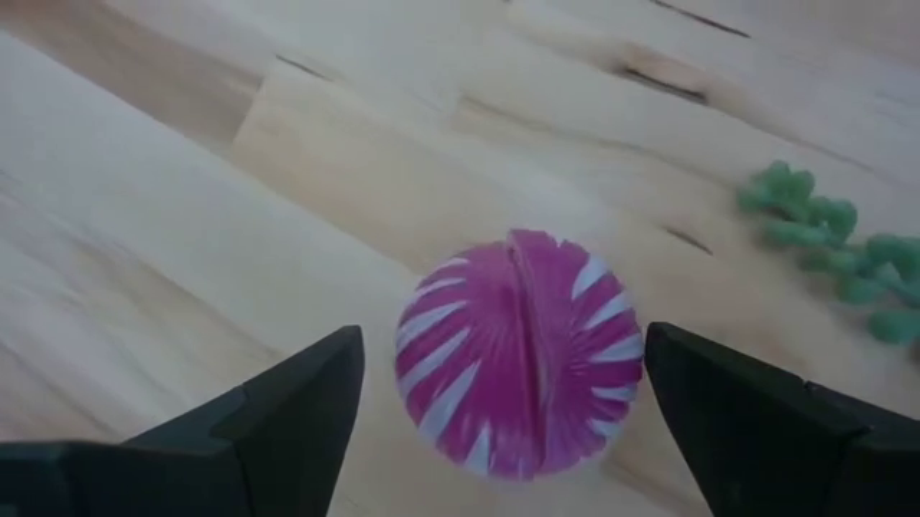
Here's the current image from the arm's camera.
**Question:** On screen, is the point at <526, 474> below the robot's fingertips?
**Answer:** yes

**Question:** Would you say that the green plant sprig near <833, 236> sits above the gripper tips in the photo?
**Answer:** yes

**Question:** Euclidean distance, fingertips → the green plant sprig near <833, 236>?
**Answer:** 83mm

